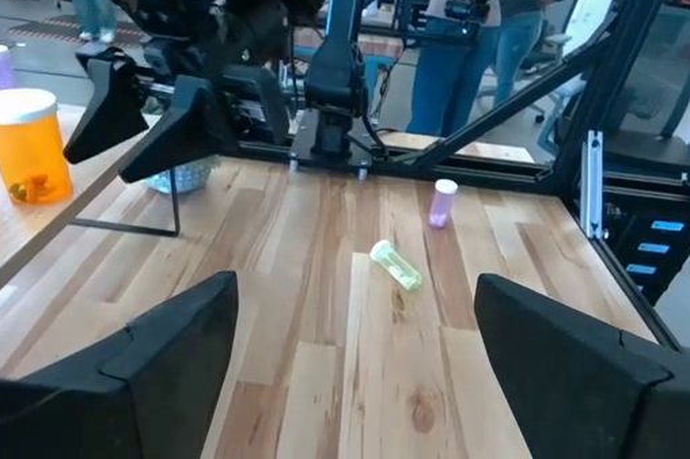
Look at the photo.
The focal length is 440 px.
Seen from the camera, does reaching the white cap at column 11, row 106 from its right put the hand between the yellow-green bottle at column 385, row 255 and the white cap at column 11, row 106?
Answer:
yes
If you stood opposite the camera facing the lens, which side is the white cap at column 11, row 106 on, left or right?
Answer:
right
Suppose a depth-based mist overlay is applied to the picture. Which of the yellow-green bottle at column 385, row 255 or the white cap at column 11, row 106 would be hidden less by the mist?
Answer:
the white cap
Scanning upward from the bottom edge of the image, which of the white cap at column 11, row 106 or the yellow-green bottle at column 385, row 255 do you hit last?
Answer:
the white cap
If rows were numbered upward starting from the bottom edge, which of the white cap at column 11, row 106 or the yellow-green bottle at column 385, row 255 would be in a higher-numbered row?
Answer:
the white cap
